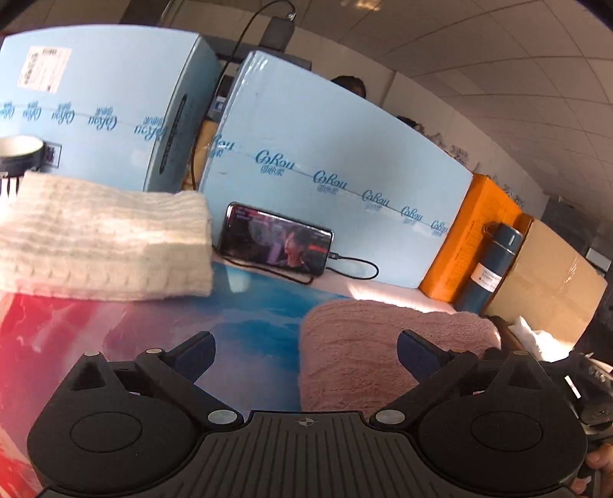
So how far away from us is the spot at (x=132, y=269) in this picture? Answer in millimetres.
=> 210 millimetres
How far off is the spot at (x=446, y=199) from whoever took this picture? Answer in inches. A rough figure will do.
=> 20 inches
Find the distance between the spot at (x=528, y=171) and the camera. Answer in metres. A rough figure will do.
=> 4.32 metres
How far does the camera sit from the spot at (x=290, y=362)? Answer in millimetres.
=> 249 millimetres
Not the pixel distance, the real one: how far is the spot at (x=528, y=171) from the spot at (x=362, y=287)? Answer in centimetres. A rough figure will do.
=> 615 centimetres
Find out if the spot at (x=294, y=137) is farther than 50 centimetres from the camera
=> Nope
